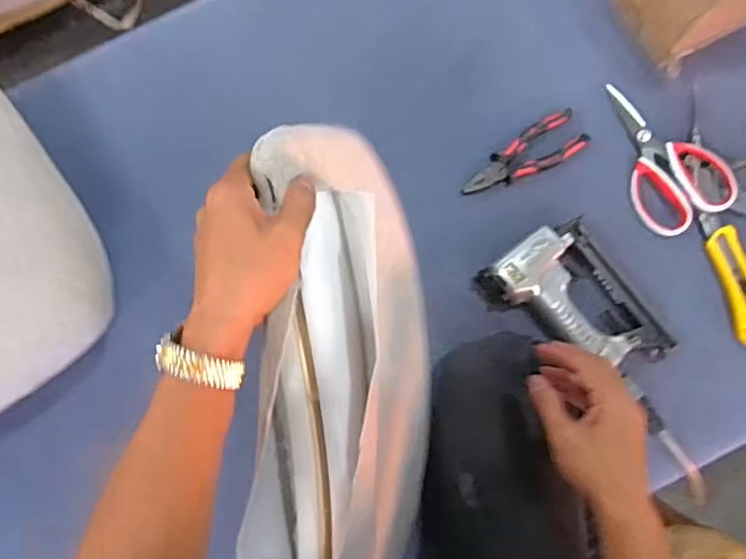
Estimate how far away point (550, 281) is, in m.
0.648
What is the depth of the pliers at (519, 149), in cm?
70.8
